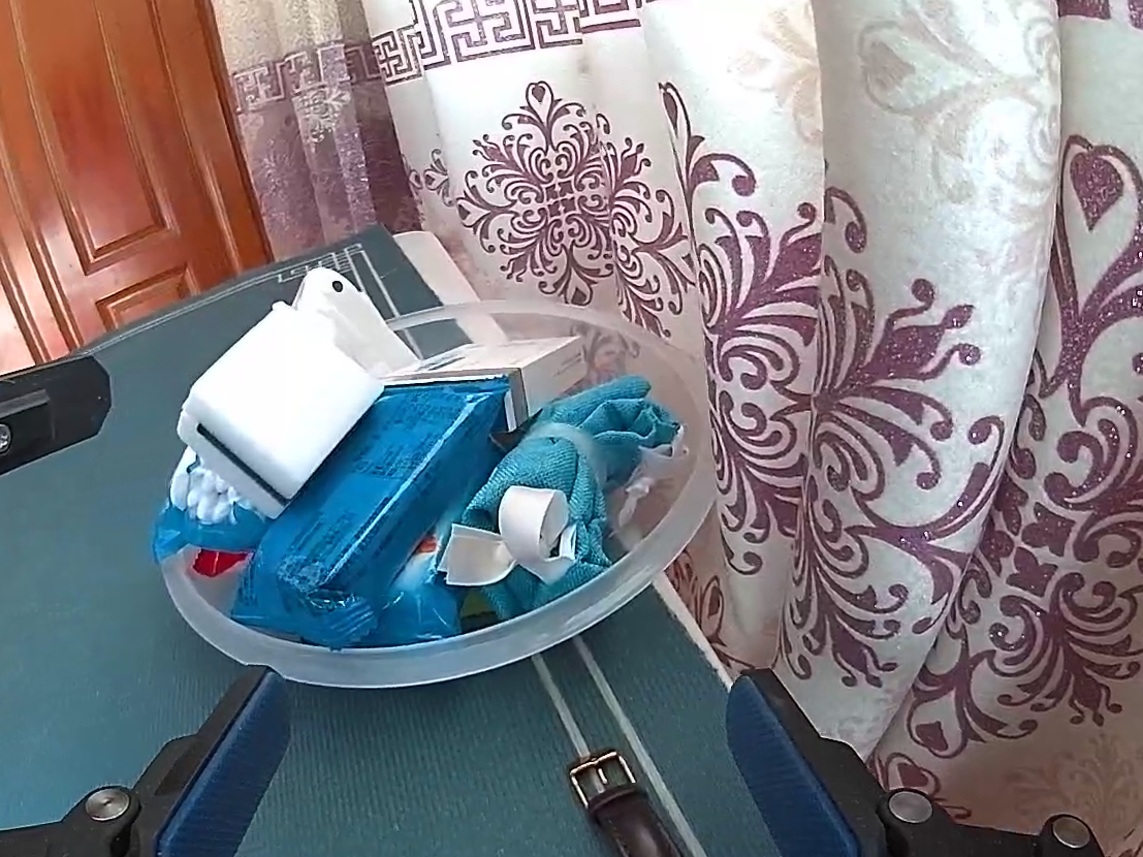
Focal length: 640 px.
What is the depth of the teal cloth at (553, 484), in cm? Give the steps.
Real size ≈ 3.8 cm
Edges: (509, 451), (607, 524)
Size in the image = √((607 - 509)² + (524 - 451)²) = 122 px
Distance = focal length × real size / size in the image = 640 × 3.8 / 122 = 19.9 cm
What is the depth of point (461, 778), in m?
0.171
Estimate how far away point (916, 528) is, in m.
0.099
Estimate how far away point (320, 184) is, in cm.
57.6
